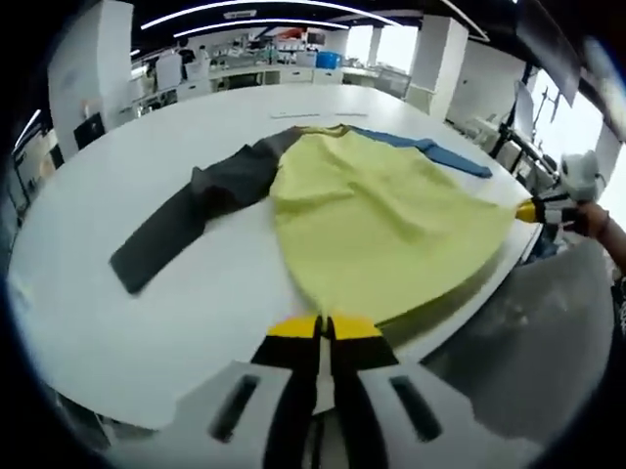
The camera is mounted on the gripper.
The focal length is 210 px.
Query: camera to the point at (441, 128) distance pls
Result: Roughly 64.9 centimeters
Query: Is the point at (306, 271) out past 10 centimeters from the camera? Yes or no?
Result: Yes
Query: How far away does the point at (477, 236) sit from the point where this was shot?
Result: Roughly 23.6 centimeters
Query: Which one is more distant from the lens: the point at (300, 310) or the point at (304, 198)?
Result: The point at (304, 198)
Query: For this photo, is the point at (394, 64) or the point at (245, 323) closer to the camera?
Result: The point at (245, 323)
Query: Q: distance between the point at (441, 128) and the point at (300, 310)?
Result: Roughly 83.7 centimeters
